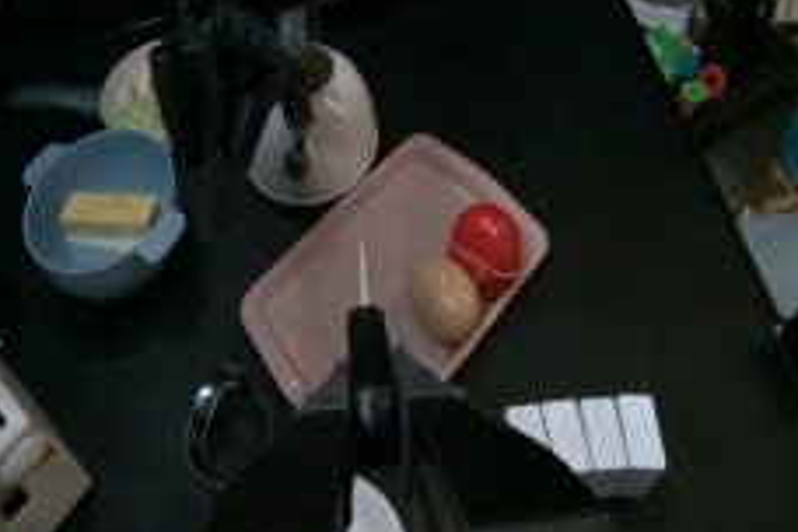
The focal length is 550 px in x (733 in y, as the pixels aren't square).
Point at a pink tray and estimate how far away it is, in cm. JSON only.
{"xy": [407, 204], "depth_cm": 47.9}
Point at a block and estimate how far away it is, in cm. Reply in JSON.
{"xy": [85, 211], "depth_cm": 44.0}
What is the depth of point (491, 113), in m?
0.54
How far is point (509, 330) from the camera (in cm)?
42.4
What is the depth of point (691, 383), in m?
0.40
